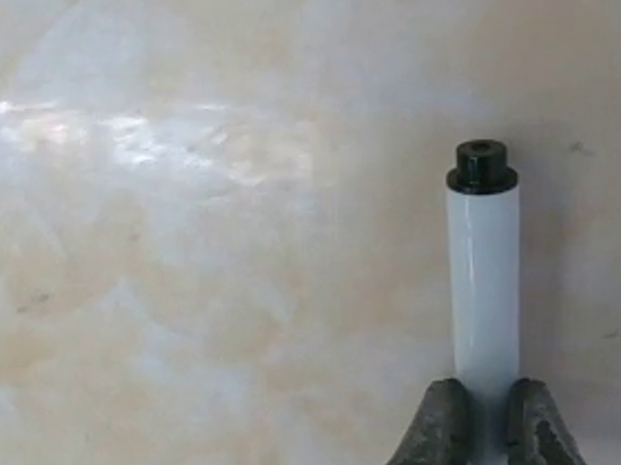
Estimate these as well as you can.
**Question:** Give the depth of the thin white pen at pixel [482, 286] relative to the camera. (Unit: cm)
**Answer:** 13.4

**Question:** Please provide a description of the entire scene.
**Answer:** A white cylindrical object with a black stepped end, resembling a marker, is positioned between two dark gripper fingers at the lower right. The background is a mottled beige and pale grey surface with a glossy reflection at the upper left.

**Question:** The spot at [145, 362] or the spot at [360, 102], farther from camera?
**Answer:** spot at [145, 362]

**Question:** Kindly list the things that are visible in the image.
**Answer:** Marker-like object, two gripper fingers, mottled surface

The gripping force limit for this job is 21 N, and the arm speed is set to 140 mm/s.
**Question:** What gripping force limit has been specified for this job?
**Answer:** The specified gripping force limit is 21 N.

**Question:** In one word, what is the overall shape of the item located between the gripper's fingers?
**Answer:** Cylindrical

